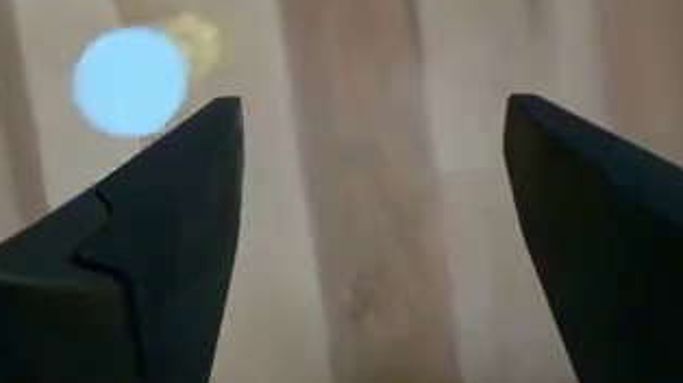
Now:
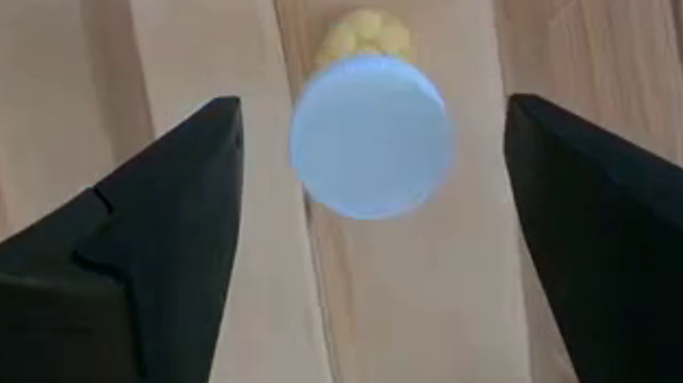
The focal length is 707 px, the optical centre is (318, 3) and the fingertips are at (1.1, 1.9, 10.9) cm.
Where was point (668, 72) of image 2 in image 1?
[406, 51]
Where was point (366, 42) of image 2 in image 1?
[185, 37]
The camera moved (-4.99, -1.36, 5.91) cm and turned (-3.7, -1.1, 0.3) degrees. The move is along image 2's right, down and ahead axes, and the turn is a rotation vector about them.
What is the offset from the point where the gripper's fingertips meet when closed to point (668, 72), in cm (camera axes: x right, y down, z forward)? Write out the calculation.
Match in image 1: (406, 51)
Lens distortion: small
Without the rotation = (406, 51) rotated by (3.7, 1.1, -0.3) degrees = (420, 5)
Shift in x = 420 - 668 = -248 px
Pixels from centre = 420 - 318 = 102 px
Depth = (focal length × move right - pixels from centre × move ahead) / shift = (707 × (-4.99) - 102 × 5.91) / (-248) = (-3527.93 - 602.82) / (-248) = -4130.75 / (-248) = 16.7 cm
Right of the camera = (x - centre x) × depth / focal length = (668 - 318) × 16.7 / 707 = 8.3 cm
Down from the camera = (y - centre y) × depth / focal length = (72 - 3) × 16.7 / 707 = 1.6 cm
From the fingertips = (right, down, depth) - fingertips = (8.3, 1.6, 16.7) - (1.1, 1.9, 10.9) = (7.2, -0.3, 5.8) cm
Is that point where the fingertips would close? no
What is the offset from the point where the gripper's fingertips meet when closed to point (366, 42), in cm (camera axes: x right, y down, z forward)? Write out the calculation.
Match in image 1: (185, 37)
Lens distortion: small
Without the rotation = (185, 37) rotated by (3.7, 1.1, -0.3) degrees = (199, -8)
Shift in x = 199 - 366 = -167 px
Pixels from centre = 199 - 318 = -119 px
Depth = (focal length × move right - pixels from centre × move ahead) / shift = (707 × (-4.99) - (-119) × 5.91) / (-167) = (-3527.93 - (-703.29)) / (-167) = -2824.64 / (-167) = 16.9 cm
Right of the camera = (x - centre x) × depth / focal length = (366 - 318) × 16.9 / 707 = 1.1 cm
Down from the camera = (y - centre y) × depth / focal length = (42 - 3) × 16.9 / 707 = 0.9 cm
From the fingertips = (right, down, depth) - fingertips = (1.1, 0.9, 16.9) - (1.1, 1.9, 10.9) = (0.0, -1.0, 6.0) cm
Is that point where the fingertips would close? no
